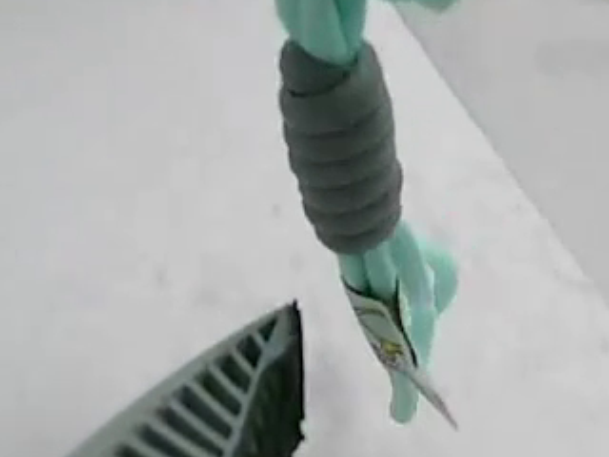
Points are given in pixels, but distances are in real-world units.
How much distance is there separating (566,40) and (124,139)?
0.183m

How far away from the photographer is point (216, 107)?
34.8 centimetres

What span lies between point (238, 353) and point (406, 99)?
0.233 metres

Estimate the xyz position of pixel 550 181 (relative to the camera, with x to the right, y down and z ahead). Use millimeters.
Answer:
(87, -16, 298)

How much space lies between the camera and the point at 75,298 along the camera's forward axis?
300 mm

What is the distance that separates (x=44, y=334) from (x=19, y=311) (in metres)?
0.015

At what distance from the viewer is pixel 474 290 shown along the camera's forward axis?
0.276m

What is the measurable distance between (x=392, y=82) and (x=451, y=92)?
2.5 cm

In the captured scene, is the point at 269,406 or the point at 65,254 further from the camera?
the point at 65,254

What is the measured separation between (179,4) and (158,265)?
14.8 cm

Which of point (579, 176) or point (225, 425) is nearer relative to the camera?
point (225, 425)

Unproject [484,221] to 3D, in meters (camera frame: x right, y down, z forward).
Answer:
(0.062, -0.002, 0.292)

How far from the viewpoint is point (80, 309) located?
297mm

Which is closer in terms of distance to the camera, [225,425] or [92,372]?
[225,425]

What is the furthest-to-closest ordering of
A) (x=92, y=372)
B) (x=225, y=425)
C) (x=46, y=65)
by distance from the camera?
(x=46, y=65) > (x=92, y=372) > (x=225, y=425)

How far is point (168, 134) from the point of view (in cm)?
34.2

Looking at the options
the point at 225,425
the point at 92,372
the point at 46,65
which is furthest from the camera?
the point at 46,65

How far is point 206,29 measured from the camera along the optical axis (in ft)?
1.246

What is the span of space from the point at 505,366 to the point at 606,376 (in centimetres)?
2.9

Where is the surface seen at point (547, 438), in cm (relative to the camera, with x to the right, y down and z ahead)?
(6.8, 5.8, 24.2)

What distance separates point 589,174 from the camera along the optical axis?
0.298 metres

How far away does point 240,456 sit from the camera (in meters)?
0.101

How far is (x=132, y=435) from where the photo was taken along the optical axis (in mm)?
97
